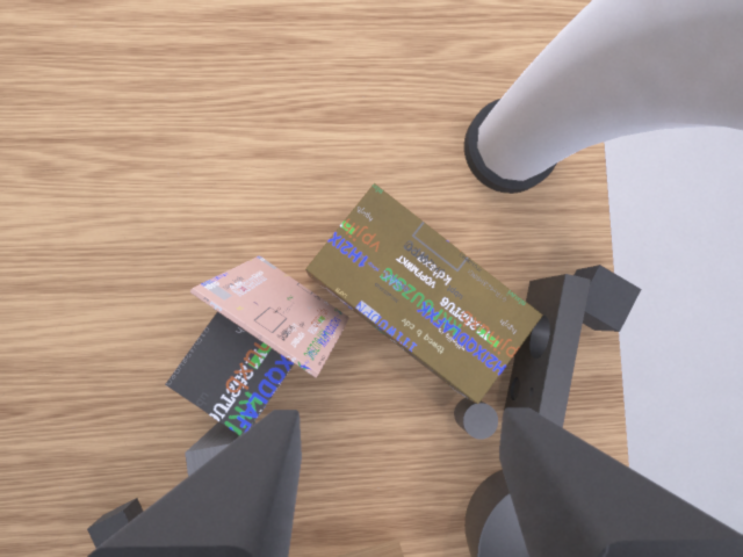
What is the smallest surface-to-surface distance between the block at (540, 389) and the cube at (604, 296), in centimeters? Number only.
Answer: 0.9
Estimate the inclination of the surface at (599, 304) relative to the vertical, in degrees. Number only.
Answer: 90
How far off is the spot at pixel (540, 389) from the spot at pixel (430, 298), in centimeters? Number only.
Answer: 11.5
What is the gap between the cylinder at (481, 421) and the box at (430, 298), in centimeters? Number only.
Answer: 0.7
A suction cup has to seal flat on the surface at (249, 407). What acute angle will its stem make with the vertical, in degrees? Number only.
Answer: 0
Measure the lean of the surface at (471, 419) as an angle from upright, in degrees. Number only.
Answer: 90
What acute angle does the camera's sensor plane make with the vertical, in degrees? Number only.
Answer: 84
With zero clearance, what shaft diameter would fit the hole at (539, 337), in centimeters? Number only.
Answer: 3.8
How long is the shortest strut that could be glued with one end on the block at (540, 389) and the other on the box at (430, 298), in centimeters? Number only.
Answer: 0.8
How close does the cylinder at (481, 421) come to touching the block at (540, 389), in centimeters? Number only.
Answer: 1.6
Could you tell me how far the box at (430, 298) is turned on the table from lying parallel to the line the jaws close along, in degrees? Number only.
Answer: 38
